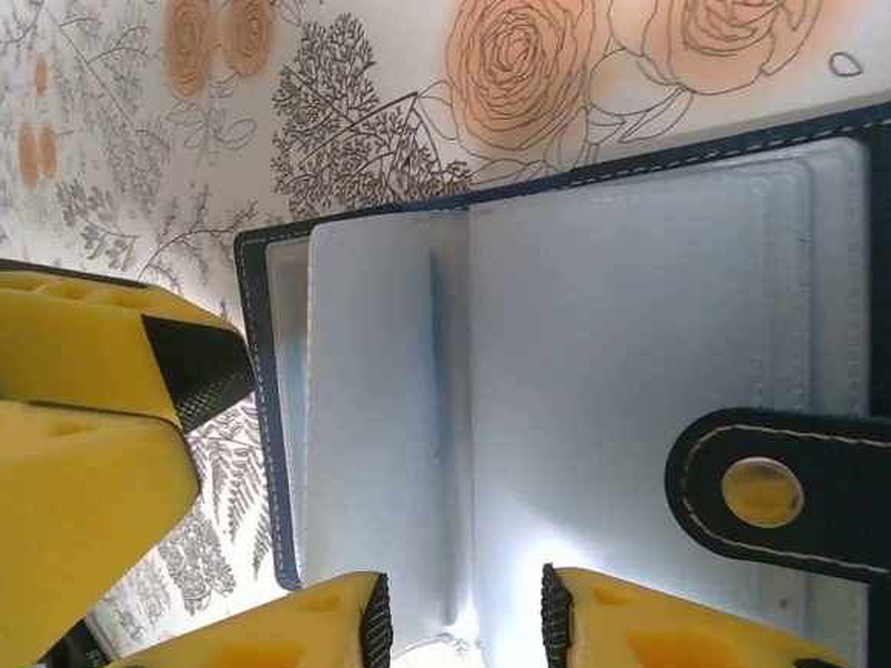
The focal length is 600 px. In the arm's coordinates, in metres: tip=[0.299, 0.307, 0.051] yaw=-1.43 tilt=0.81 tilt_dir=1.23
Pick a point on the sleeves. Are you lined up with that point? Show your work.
Sleeves: at (381, 400)
Spot straight below the gripper: (571, 541)
Gap right in the picture ≈ -0.033 m
Gap up in the picture ≈ 0.027 m
Picture right, in the arm's axes = (cos(yaw), sin(yaw)) = (cos(-1.43), sin(-1.43)) = (0.140, -0.990)
Picture up, in the arm's axes = (-sin(yaw), cos(yaw)) = (0.990, 0.140)
Move = gap right × picture right + gap up × picture up = -0.033 × (0.140, -0.990) + 0.027 × (0.990, 0.140) = (0.022, 0.036) m
New position = tip + move = (0.299, 0.307) + (0.022, 0.036) = (0.321, 0.343) m
Distance to move = √(0.022² + 0.036²) = 0.042 m
Lined up (within 0.02 m)? 0.042 ≥ 0.02, so no
